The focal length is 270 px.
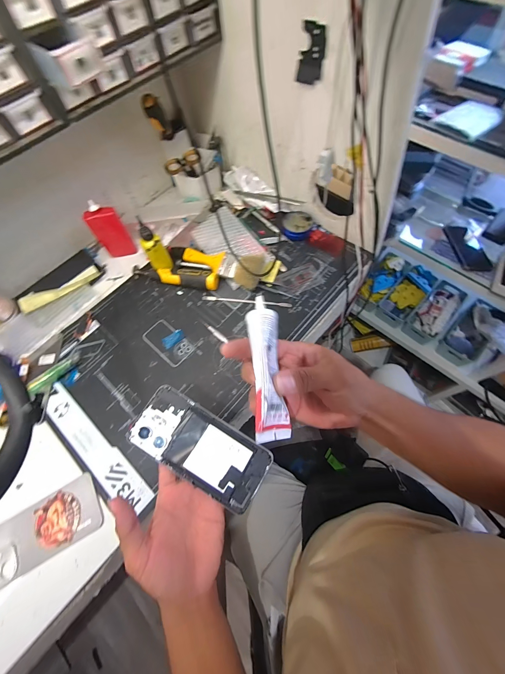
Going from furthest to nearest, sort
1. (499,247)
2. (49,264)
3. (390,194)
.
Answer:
(499,247), (49,264), (390,194)

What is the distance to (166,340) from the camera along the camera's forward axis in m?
0.46

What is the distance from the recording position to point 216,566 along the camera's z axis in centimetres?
29.3

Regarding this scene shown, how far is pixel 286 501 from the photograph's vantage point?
1.688 ft

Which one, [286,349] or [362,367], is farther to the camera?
[362,367]

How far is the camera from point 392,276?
0.97m

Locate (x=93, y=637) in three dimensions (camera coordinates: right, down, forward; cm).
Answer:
(-48.8, 92.3, 82.3)

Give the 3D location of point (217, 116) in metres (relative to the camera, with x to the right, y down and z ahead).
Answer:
(-0.069, -0.438, 0.533)

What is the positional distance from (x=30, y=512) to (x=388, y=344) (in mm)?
1174

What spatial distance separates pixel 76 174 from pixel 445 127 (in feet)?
2.28

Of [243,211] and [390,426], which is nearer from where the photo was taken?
[390,426]

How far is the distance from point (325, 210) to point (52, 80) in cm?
43.7

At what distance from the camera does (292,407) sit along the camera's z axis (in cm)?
27.6

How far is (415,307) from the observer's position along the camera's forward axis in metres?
0.94

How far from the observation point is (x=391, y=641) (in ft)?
0.65

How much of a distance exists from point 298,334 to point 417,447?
23.1 centimetres

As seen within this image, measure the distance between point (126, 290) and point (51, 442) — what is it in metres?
0.28

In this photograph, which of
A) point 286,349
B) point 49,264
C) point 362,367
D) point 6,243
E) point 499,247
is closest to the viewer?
point 286,349

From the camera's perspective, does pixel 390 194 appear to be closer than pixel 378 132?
No

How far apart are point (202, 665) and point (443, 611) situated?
237 millimetres

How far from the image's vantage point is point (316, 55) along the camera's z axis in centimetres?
34.7

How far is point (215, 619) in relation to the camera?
284 mm

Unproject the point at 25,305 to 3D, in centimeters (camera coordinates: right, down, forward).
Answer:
(-39.9, -5.5, 46.9)
